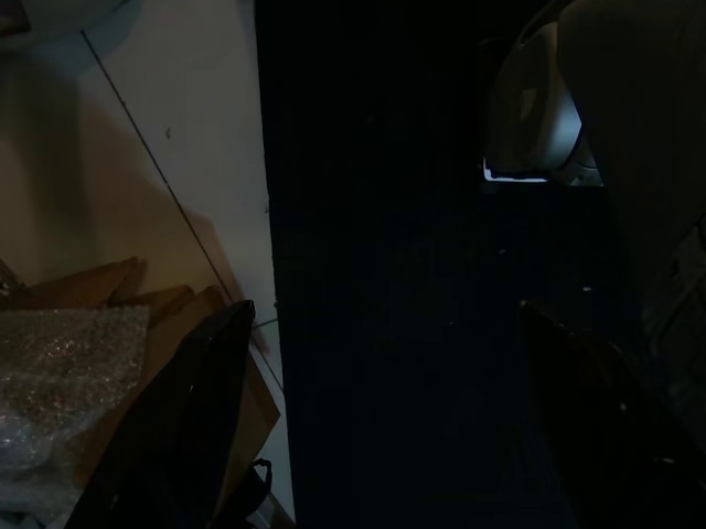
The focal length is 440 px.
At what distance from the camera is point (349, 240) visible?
0.57 m

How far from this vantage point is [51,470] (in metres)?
0.36

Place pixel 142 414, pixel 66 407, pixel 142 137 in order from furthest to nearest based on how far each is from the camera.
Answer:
pixel 142 137 → pixel 66 407 → pixel 142 414

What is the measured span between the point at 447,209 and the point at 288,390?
14.32 inches

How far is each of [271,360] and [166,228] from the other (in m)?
0.24

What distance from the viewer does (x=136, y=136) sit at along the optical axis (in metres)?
0.53

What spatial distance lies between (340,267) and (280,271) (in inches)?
3.26

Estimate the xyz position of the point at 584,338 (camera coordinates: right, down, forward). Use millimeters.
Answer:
(44, 14, 86)

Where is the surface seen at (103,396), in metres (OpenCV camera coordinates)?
(-0.223, 0.112, 0.387)

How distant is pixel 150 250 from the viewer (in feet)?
1.94

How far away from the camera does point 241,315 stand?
103 mm

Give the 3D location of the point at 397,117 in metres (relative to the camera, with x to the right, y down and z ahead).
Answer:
(0.048, -0.178, 0.519)

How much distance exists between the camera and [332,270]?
1.931ft

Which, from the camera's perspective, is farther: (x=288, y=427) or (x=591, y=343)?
(x=288, y=427)

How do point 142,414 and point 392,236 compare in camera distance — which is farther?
point 392,236

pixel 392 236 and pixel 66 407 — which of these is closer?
pixel 66 407

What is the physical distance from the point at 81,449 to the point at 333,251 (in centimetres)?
33.9

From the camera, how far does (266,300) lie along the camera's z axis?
0.63 m

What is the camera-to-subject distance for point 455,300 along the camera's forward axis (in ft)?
2.01

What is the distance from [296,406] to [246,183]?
358 mm

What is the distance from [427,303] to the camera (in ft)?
2.00

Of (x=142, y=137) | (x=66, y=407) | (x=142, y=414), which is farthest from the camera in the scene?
(x=142, y=137)

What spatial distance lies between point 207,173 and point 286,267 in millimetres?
155
